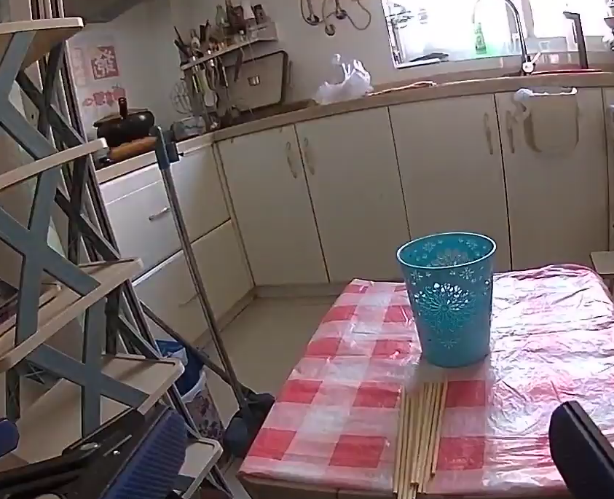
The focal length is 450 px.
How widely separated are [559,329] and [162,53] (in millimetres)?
2344

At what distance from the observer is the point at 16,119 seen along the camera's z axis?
0.394 meters

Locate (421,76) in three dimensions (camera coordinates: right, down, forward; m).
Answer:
(0.507, -0.813, 1.926)

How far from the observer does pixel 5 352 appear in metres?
0.386

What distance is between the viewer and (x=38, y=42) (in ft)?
1.464

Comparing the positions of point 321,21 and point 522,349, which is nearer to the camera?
point 522,349

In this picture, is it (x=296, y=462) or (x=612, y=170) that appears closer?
(x=296, y=462)

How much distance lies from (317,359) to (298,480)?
10.07 inches

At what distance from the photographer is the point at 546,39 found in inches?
65.46

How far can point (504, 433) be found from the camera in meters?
0.435

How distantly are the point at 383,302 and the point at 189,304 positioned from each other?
3.382 ft

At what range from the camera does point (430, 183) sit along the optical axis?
155.2 cm

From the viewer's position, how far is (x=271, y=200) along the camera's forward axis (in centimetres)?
184.3

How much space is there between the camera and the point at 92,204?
720 mm

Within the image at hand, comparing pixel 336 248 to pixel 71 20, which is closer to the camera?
pixel 71 20

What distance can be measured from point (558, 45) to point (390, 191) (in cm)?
107.3

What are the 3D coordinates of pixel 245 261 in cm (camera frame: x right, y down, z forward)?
(-27.6, 5.0, 201.0)

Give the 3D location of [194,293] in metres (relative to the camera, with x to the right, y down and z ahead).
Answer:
(-0.434, 0.165, 1.687)

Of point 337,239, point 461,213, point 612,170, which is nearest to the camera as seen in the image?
point 612,170

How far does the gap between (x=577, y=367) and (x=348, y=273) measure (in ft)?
4.439

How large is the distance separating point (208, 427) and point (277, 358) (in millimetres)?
535

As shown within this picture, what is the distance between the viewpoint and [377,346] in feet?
2.242

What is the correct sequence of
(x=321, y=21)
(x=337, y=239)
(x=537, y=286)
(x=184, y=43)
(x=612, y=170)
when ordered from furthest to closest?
(x=184, y=43)
(x=321, y=21)
(x=337, y=239)
(x=612, y=170)
(x=537, y=286)
